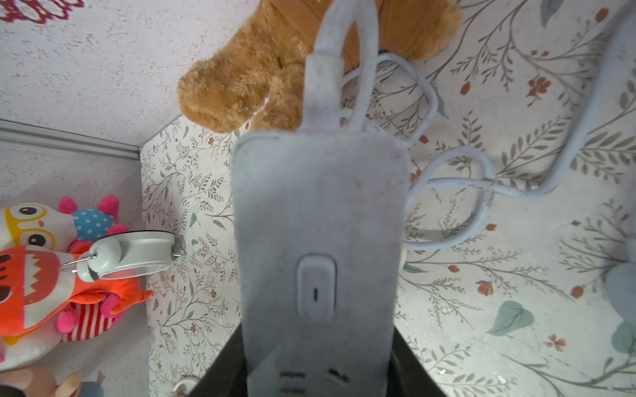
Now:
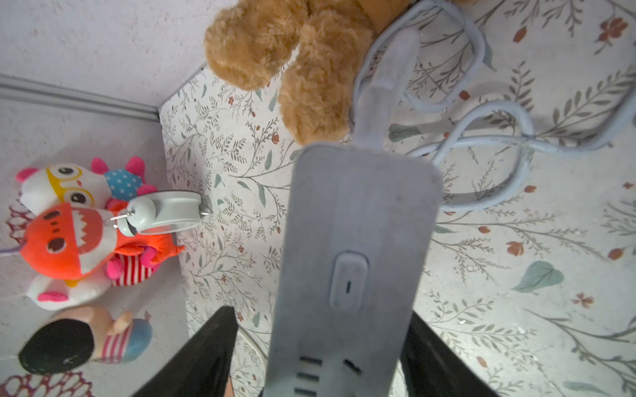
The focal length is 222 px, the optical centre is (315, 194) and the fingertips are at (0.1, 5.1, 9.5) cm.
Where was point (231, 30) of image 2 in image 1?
[204, 79]
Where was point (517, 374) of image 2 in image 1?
out of view
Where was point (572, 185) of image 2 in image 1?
[528, 223]
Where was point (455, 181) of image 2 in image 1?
[422, 219]
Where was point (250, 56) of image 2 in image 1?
[222, 102]
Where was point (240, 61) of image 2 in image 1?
[212, 107]
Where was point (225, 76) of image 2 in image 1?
[196, 120]
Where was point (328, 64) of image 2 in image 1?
[293, 111]
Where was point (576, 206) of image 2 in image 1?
[534, 244]
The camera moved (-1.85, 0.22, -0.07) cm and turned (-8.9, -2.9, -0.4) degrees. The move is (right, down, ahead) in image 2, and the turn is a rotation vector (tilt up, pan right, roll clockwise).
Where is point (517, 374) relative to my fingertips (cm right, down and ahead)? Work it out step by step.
Match in image 1: out of view, so can't triangulate
Depth by eye ≈ 19.3 cm
Right of the camera ≈ 17.6 cm
Down from the camera ≈ 14.6 cm
Offset = (right, down, depth) - fingertips = (17.6, 14.6, 19.3) - (0.1, 5.1, 9.5) = (17.5, 9.5, 9.8) cm
Between the fingers? no
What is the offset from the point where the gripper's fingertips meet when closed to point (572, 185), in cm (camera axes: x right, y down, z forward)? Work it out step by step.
Match in image 1: (528, 223)
Lens distortion: small
Corrected for the turn = (528, 223) rotated by (8.9, 2.9, 0.4) degrees = (548, 191)
Shift in x = 548 - 572 = -24 px
Pixels from centre = 548 - 315 = 233 px
Depth = (focal length × move right - pixels from centre × move ahead) / shift = (222 × (-1.85) - 233 × (-0.07)) / (-24) = (-410.7 - (-16.31)) / (-24) = -394.39 / (-24) = 16.4 cm
Right of the camera = (x - centre x) × depth / focal length = (572 - 315) × 16.4 / 222 = 19.0 cm
Down from the camera = (y - centre y) × depth / focal length = (185 - 194) × 16.4 / 222 = -0.7 cm
Offset = (right, down, depth) - fingertips = (19.0, -0.7, 16.4) - (0.1, 5.1, 9.5) = (18.9, -5.8, 6.9) cm
Between the fingers? no
